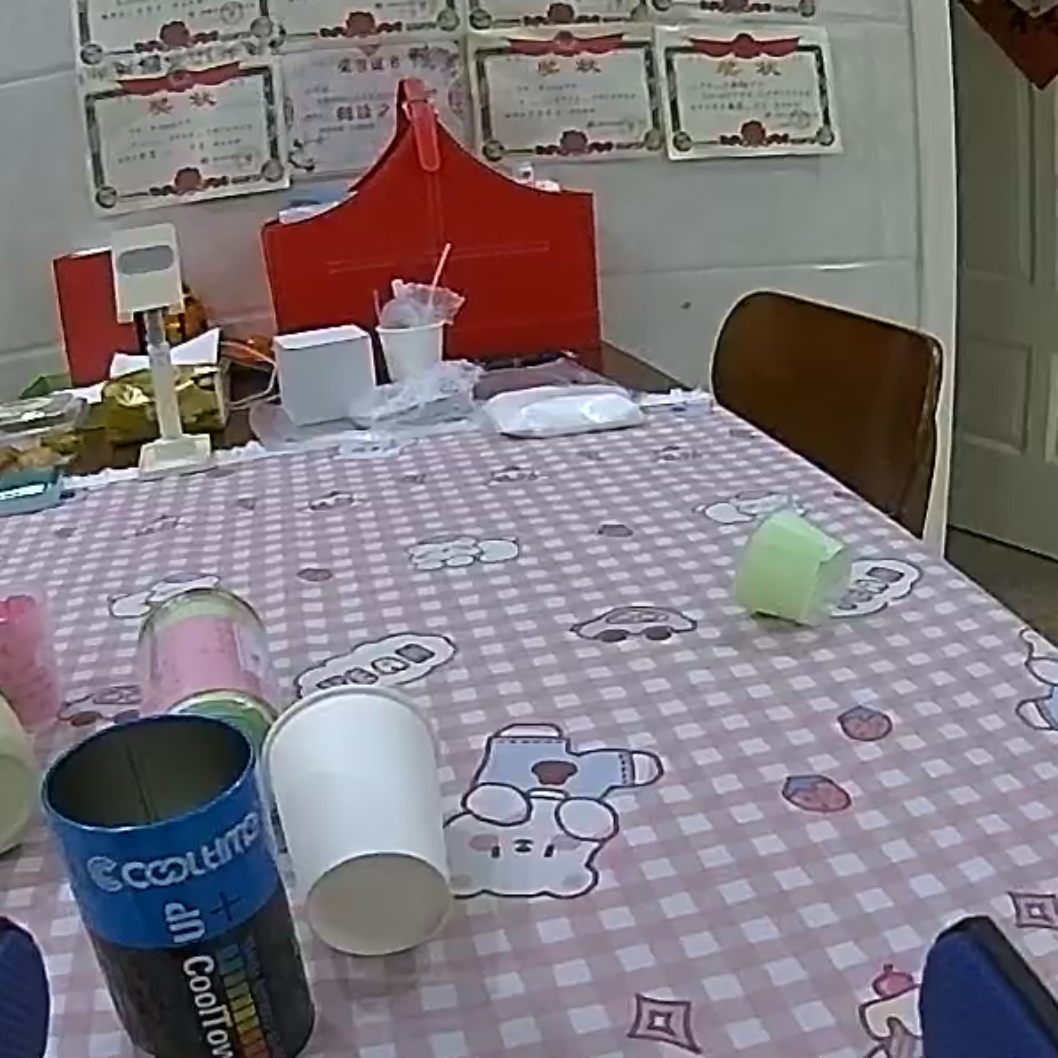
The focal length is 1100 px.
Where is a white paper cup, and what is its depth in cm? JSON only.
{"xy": [367, 815], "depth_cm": 38.3}
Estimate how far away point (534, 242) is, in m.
1.318
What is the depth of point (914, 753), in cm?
48.3
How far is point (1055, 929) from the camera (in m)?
0.360
